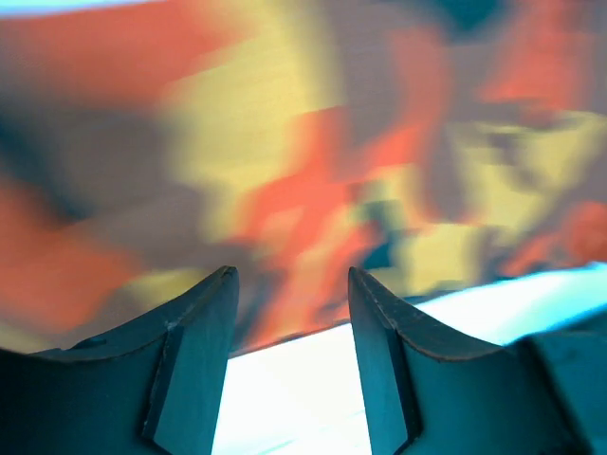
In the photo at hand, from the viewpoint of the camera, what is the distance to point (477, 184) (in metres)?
0.24

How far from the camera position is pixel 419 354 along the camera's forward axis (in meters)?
0.06

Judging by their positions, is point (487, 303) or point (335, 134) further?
point (487, 303)

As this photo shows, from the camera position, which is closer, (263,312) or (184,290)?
(184,290)

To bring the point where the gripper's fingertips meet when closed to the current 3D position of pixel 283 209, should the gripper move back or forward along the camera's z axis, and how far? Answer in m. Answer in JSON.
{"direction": "forward", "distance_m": 0.055}

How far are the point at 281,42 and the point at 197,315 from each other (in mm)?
128

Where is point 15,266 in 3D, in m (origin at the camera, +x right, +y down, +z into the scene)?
(-0.134, 0.016, 0.169)

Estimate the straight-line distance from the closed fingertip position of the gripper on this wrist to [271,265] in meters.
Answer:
0.07

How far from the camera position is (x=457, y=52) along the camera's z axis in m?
0.19

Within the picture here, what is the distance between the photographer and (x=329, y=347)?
0.937 ft

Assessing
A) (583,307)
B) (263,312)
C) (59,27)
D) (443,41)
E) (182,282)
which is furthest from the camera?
(583,307)

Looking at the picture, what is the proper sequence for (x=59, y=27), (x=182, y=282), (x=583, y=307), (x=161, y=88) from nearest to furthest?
1. (x=59, y=27)
2. (x=161, y=88)
3. (x=182, y=282)
4. (x=583, y=307)

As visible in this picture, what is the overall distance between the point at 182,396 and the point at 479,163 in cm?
21.9

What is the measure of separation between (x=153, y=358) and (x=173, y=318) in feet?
0.08

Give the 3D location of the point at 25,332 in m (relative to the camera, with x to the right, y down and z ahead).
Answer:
(-0.143, 0.051, 0.187)

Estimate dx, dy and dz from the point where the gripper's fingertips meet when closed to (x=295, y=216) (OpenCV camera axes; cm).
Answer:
(0.0, -2.5, 6.1)

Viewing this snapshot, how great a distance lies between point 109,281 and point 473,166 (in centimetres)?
22.2

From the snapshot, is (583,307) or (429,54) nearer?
(429,54)

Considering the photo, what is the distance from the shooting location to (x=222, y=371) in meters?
0.12

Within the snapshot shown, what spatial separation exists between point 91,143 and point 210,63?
61 mm

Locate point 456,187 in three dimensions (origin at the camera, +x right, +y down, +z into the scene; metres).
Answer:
(0.097, -0.029, 0.238)

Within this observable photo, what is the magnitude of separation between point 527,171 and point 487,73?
8.7 cm

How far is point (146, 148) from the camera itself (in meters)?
0.17

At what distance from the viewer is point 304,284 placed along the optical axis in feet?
0.79

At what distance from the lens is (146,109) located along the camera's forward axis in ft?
0.52

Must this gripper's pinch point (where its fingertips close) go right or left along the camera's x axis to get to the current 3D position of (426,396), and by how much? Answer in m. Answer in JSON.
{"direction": "right", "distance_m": 0.024}

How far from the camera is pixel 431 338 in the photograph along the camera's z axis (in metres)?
0.07
